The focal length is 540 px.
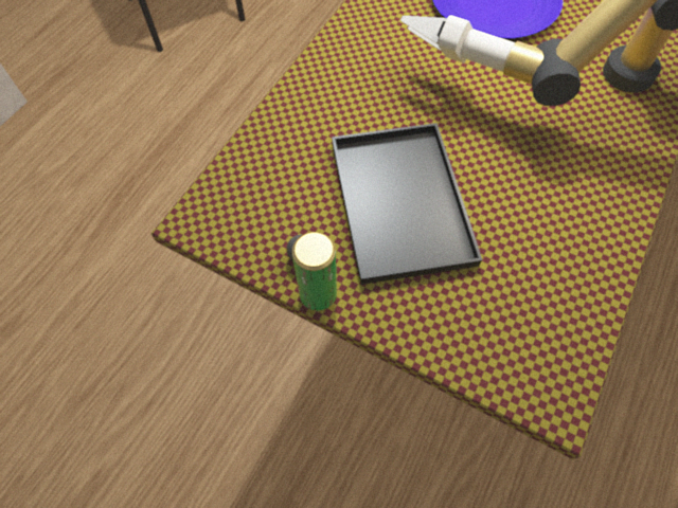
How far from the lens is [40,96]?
2.170 m

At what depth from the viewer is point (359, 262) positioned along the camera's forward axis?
2.558ft

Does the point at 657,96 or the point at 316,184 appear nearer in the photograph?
the point at 316,184

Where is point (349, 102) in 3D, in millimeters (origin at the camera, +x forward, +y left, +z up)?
(955, -18, 267)

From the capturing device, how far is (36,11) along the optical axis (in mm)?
2419

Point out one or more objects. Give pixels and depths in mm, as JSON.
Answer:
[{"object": "tray", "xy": [403, 204], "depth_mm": 847}, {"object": "can", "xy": [316, 270], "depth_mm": 653}]

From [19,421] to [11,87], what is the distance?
4.153 ft

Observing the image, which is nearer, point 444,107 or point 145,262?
point 444,107

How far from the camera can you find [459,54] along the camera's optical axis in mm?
875

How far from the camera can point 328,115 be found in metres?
0.940

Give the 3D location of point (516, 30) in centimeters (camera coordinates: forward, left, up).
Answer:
(102.1, -33.3, 42.1)

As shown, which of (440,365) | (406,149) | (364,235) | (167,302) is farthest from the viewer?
(167,302)

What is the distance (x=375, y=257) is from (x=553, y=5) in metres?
0.651

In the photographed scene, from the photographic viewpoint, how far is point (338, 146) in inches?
35.58

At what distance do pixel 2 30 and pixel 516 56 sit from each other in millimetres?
2408

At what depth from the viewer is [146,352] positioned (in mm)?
1657

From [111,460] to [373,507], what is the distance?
73.2cm

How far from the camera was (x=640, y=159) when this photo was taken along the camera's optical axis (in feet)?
2.917
